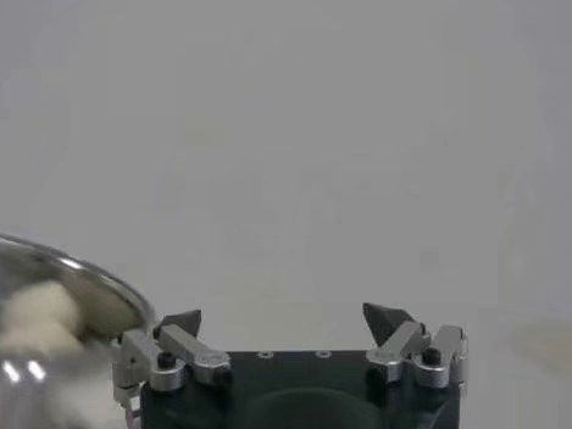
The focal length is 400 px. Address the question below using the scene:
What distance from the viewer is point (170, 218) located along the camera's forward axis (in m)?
0.671

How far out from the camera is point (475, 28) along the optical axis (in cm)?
57.0

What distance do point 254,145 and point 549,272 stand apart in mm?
451

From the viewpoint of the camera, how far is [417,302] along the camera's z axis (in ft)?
1.794

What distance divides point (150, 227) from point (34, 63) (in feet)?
1.513

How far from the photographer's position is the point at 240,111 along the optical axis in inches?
26.80

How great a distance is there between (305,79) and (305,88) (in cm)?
1.4

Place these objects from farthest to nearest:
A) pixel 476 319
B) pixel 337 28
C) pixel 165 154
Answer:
pixel 165 154, pixel 337 28, pixel 476 319

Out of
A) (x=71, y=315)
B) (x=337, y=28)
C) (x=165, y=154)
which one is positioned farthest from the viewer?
(x=165, y=154)

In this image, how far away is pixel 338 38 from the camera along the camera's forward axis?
632 mm

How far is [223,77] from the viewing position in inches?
27.66

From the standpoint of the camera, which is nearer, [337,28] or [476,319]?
[476,319]

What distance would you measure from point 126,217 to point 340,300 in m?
0.394

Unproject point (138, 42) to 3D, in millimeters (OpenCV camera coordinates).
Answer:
(-284, -331, 760)

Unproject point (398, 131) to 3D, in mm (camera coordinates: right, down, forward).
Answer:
(159, -119, 584)

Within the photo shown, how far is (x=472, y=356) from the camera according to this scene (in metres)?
0.523

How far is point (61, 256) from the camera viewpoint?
45.3 centimetres

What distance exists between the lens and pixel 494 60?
558mm

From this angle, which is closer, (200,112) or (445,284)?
(445,284)

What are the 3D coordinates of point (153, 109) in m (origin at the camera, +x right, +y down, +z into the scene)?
(-0.243, -0.192, 0.723)

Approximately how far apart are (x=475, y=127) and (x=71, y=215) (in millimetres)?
679

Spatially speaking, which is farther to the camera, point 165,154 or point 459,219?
point 165,154
